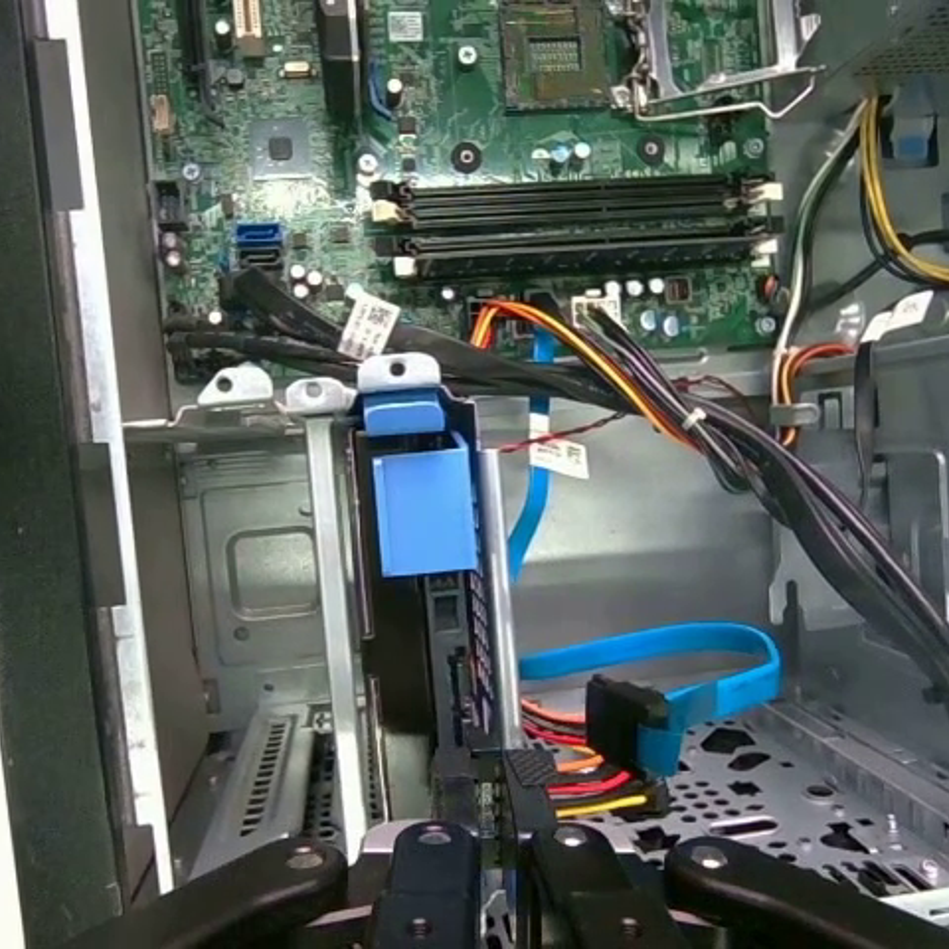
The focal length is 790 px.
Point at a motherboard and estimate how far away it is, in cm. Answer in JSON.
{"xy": [428, 157], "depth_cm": 30.6}
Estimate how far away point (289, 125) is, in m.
0.299
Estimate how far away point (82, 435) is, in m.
0.149
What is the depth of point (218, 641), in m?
0.317
